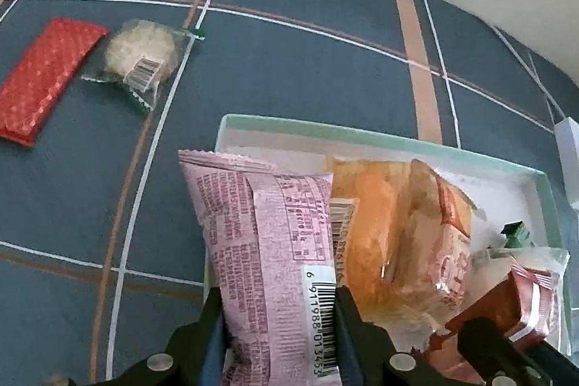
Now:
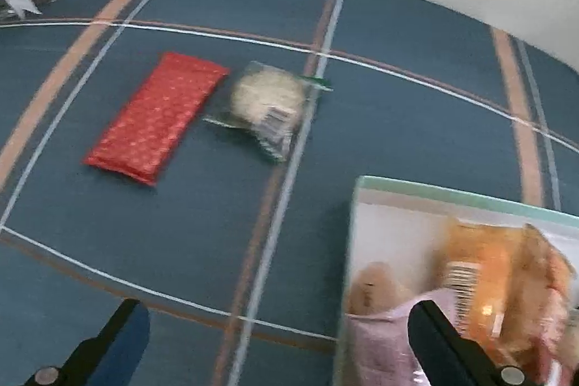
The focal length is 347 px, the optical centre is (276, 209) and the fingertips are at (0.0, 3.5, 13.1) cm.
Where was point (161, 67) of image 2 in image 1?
[46, 33]
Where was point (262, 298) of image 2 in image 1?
[134, 248]
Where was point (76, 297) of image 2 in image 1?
out of view
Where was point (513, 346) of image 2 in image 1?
[407, 288]
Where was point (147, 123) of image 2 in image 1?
[28, 87]
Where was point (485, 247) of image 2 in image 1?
[362, 181]
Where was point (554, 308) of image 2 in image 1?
[453, 244]
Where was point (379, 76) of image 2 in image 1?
[262, 25]
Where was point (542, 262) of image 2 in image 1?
[434, 197]
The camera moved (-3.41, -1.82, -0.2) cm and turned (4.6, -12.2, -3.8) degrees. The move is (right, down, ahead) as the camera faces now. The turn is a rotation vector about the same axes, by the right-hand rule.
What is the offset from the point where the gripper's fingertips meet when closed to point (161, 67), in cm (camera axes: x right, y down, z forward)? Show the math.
Same point in image 1: (46, 33)
Lens distortion: too large to triangulate
Depth by eye ≈ 25.5 cm
Right of the camera ≈ -9.4 cm
Down from the camera ≈ -11.5 cm
Offset = (right, down, depth) - fingertips = (-9.4, -11.5, 25.5) - (0.0, 3.5, 13.1) = (-9.4, -15.0, 12.4) cm
Between the fingers? no
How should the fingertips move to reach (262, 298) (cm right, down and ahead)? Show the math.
Same point in image 1: (134, 248)
Lens distortion: too large to triangulate
Depth by eye ≈ 19.7 cm
Right of the camera = (x - centre x) × depth / focal length = (262 - 276) × 19.7 / 347 = -0.8 cm
Down from the camera = (y - centre y) × depth / focal length = (298 - 209) × 19.7 / 347 = 5.1 cm
Offset = (right, down, depth) - fingertips = (-0.8, 5.1, 19.7) - (0.0, 3.5, 13.1) = (-0.8, 1.6, 6.6) cm
Between the fingers? no
